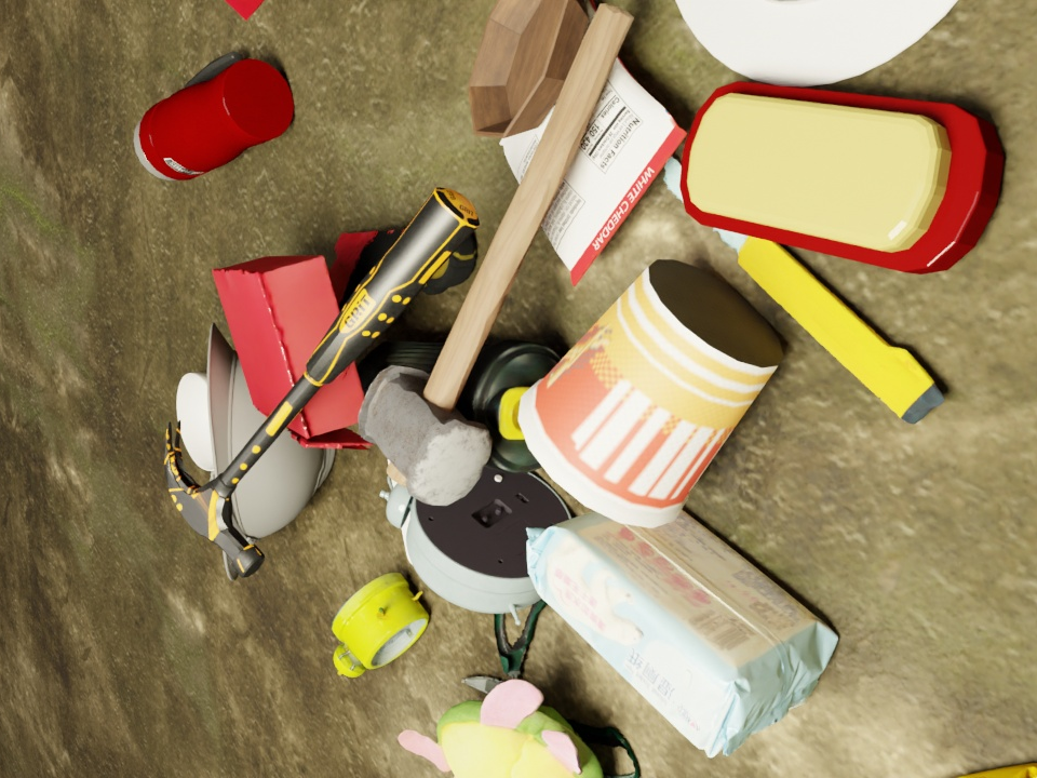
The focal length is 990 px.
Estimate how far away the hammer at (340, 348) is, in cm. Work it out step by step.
Opposite edges: (441, 186), (193, 530)
Physical span parallel to the image plane: about 28.9 cm
Span in pixels = sqrt((441 - 193)^2 + (530 - 186)^2) = 424 px
Distance from the camera = focal length * physical span / span in pixels = 990 * 28.9 / 424 = 67.5 cm
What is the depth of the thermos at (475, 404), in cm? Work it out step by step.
Opposite edges: (362, 360), (560, 359)
Physical span parallel to the image plane: about 15.2 cm
Span in pixels = sqrt((560 - 362)^2 + (360 - 359)^2) = 198 px
Distance from the camera = focal length * physical span / span in pixels = 990 * 15.2 / 198 = 76.0 cm
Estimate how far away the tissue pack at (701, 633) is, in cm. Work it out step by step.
Opposite edges: (578, 516), (785, 714)
Physical span parallel to the image plane: about 18.1 cm
Span in pixels = sqrt((785 - 578)^2 + (714 - 516)^2) = 286 px
Distance from the camera = focal length * physical span / span in pixels = 990 * 18.1 / 286 = 62.7 cm
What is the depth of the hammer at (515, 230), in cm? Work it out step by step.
Opposite edges: (619, 9), (436, 408)
Physical span parallel to the image plane: about 27.9 cm
Span in pixels = sqrt((619 - 436)^2 + (408 - 9)^2) = 439 px
Distance from the camera = focal length * physical span / span in pixels = 990 * 27.9 / 439 = 62.9 cm
